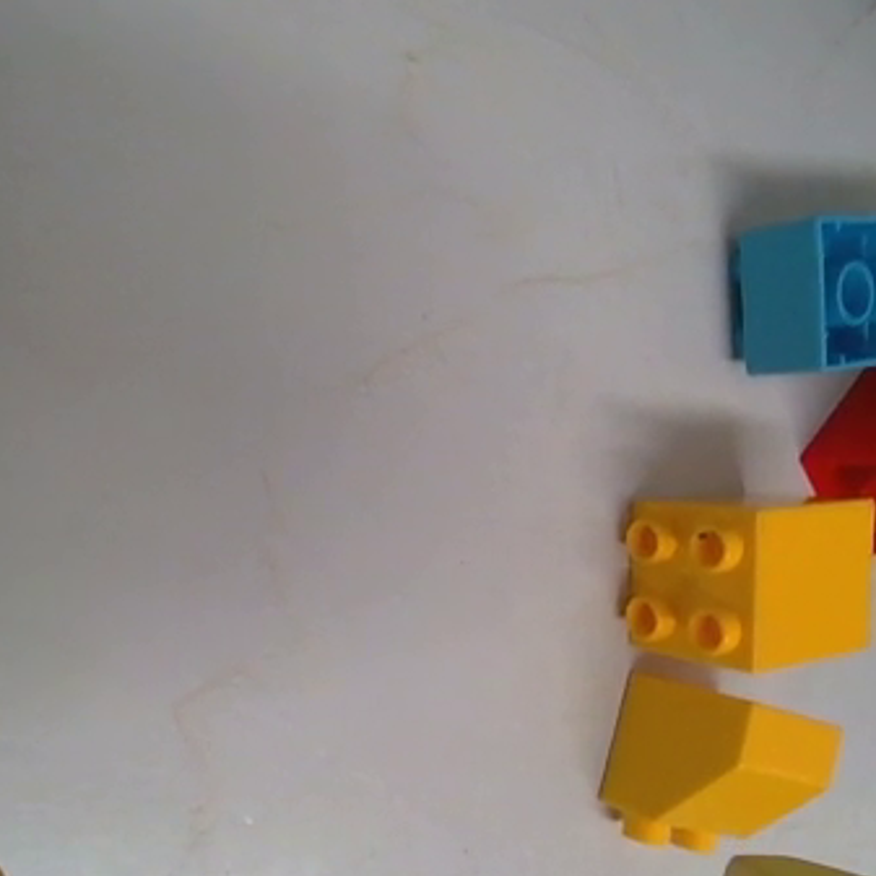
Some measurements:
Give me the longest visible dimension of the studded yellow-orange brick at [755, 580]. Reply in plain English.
Best guess, 2 inches.

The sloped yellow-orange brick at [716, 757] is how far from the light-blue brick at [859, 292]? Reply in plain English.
About 4 inches, straight-line.

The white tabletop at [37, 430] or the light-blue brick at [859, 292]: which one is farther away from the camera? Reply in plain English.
The more distant is the light-blue brick.

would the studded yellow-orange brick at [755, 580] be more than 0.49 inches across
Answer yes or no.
Yes.

